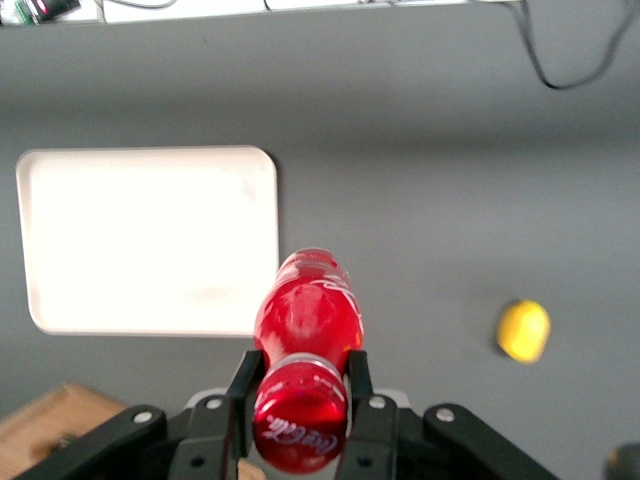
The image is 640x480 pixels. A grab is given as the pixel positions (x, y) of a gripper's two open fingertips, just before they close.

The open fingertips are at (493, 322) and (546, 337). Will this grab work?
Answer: Yes

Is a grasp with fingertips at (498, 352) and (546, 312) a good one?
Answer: Yes

